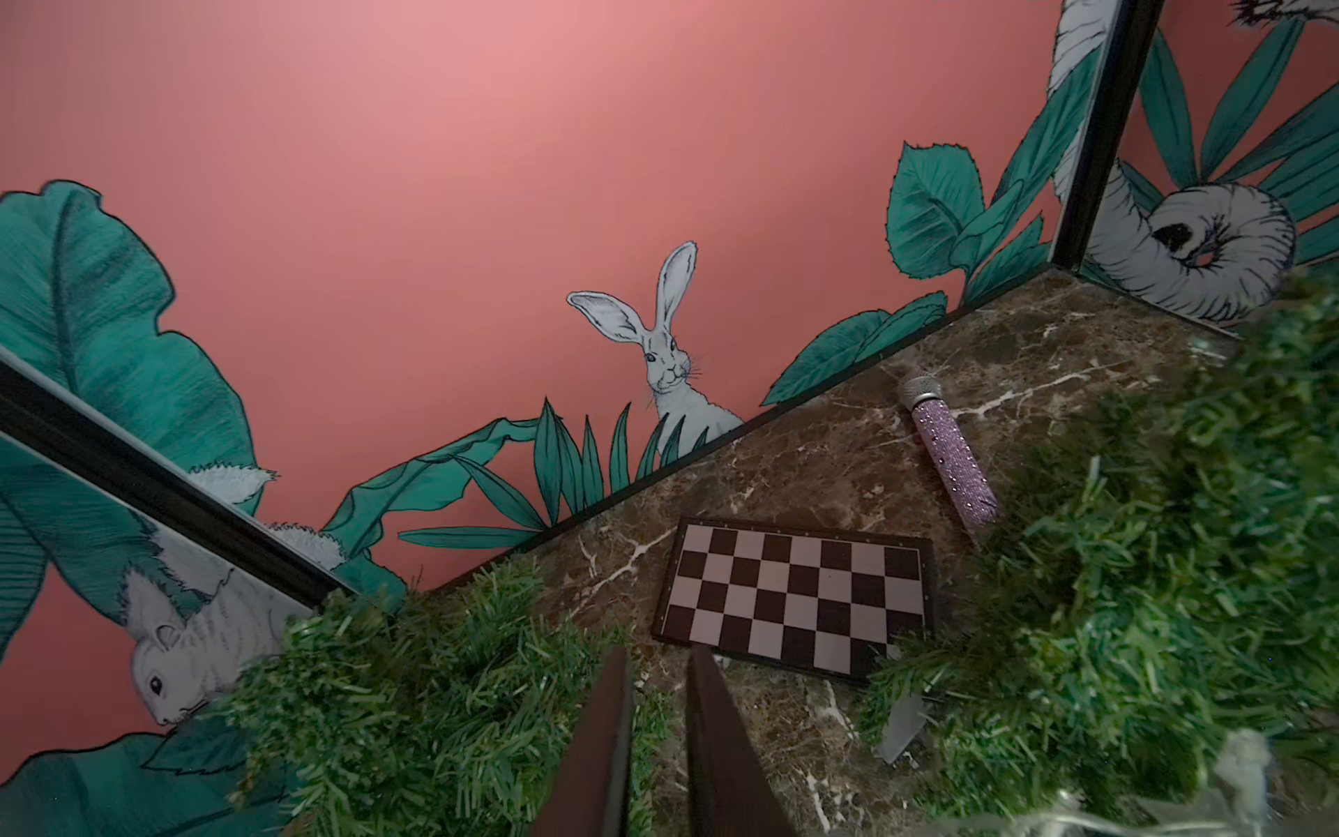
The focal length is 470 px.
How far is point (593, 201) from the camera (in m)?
0.50
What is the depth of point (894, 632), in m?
0.45
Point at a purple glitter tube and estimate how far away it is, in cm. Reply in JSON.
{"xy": [923, 396], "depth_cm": 60.1}
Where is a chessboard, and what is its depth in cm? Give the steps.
Position in the image: (806, 600)
Edge pixels: (662, 587), (933, 614)
Size in pixels = sqrt((933 - 662)**2 + (614 - 587)**2) = 272 px
Real size ~ 28.0 cm
Distance = focal length * real size / size in pixels = 470 * 28.0 / 272 = 48.4 cm
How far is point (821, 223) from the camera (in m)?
0.61
